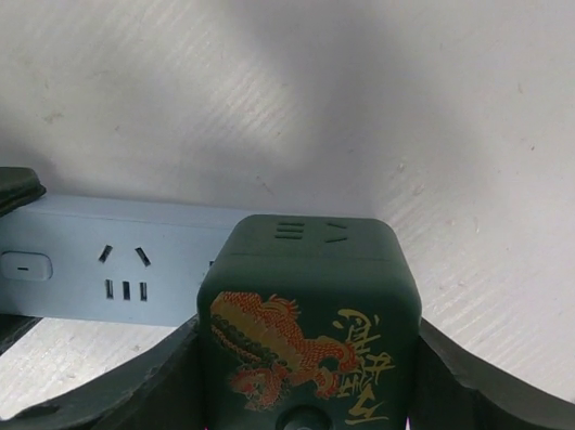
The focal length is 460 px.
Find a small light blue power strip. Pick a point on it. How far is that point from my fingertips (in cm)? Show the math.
Where the fingertips would meet: pixel (307, 315), depth ≈ 14.9 cm
Small light blue power strip: pixel (80, 259), depth ≈ 16.5 cm
Forward = object depth − fingertip depth = 16.5 − 14.9 = 1.6 cm
Right of the fingertips ≈ -8.1 cm
Down from the fingertips ≈ -1.8 cm
Distance = √(forward² + right² + down²) = √(1.6² + (-8.1)² + (-1.8)²) = 8.5 cm
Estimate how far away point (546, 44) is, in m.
0.173
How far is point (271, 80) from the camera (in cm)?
17.4
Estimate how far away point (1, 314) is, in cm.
17.2
